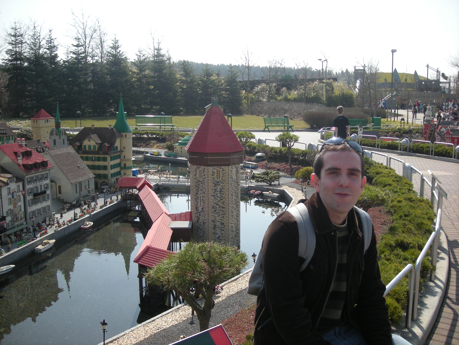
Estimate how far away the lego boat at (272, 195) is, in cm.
916.1
